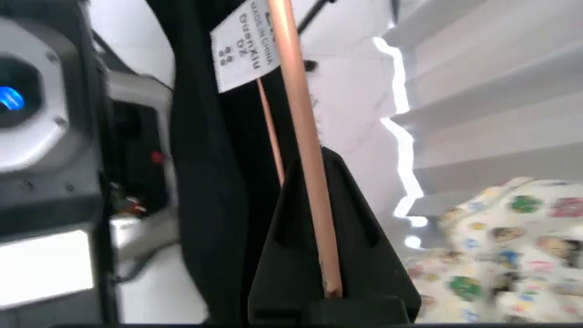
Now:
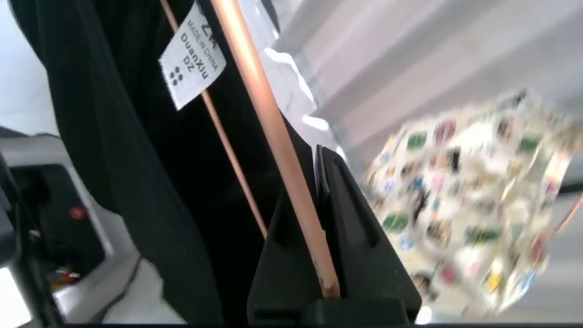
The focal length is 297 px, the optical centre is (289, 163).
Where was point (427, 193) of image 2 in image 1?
[519, 274]
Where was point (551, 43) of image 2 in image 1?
out of view
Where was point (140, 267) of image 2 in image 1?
hidden
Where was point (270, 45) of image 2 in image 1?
[381, 34]
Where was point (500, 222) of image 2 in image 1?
out of view
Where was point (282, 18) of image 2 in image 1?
[405, 8]
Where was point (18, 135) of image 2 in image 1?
[129, 71]
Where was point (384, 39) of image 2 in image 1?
[520, 62]
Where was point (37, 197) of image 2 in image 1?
[130, 132]
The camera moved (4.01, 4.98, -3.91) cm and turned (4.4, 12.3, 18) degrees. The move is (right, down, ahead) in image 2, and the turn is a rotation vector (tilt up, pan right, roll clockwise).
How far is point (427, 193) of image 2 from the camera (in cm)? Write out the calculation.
Same point in image 1: (519, 274)
Lens distortion: small
Corrected for the turn = (519, 274) rotated by (-4.4, -12.3, -18) degrees = (457, 224)
Disparity in y = 224 − 193 = 31 px
Pixels from centre = 224 − 163 = 61 px
Depth = (focal length × move down − pixels from centre × move ahead) ÷ disparity = (297 × 4.98 − 61 × (-3.91)) ÷ 31 = (1479.06 − (-238.51)) ÷ 31 = 1717.57 ÷ 31 = 55.4 cm
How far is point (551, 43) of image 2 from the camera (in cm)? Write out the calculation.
Same point in image 1: out of view, so can't triangulate
Depth ≈ 81.1 cm
